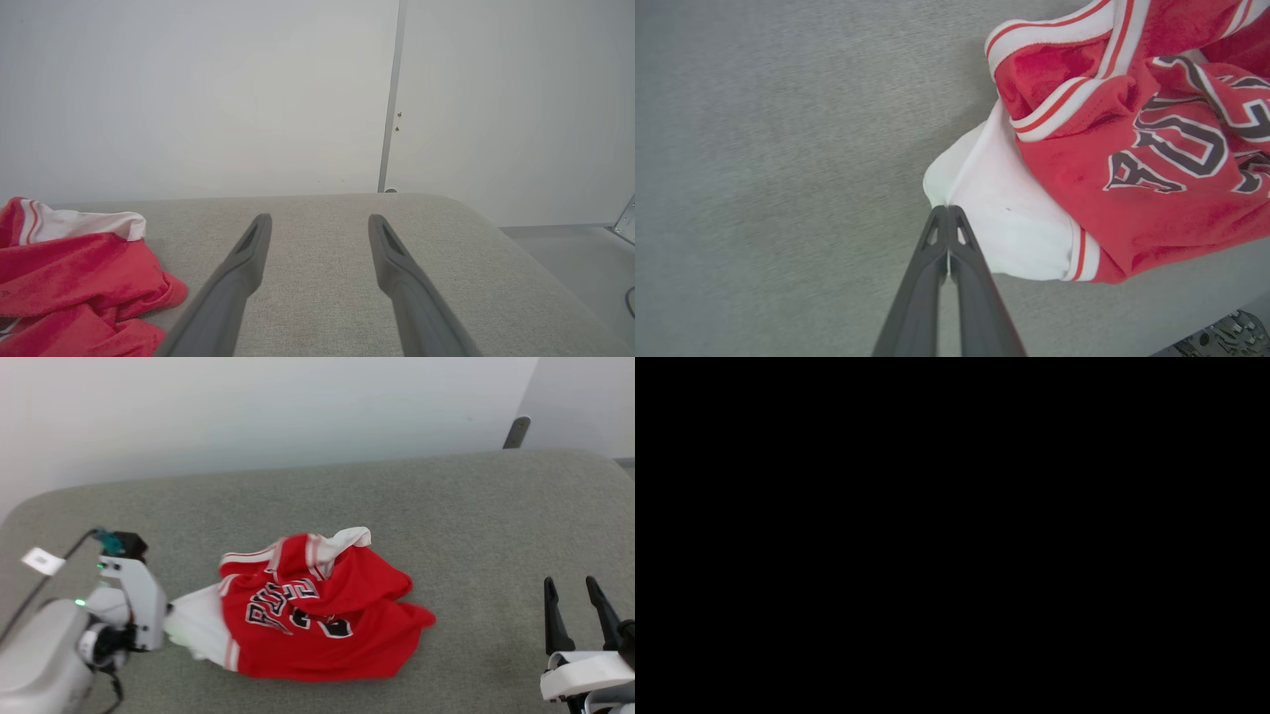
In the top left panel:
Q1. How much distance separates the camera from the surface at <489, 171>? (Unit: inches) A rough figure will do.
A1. Looks like 28 in.

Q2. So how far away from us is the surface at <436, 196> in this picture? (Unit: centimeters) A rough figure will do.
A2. 48 cm from the camera.

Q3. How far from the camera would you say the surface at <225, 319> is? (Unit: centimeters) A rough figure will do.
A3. Depth: 7 cm.

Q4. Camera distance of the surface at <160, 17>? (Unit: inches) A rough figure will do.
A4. The surface at <160, 17> sits about 18 in away.

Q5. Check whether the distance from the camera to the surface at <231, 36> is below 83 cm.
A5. yes

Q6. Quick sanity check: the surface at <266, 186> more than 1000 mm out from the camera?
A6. no

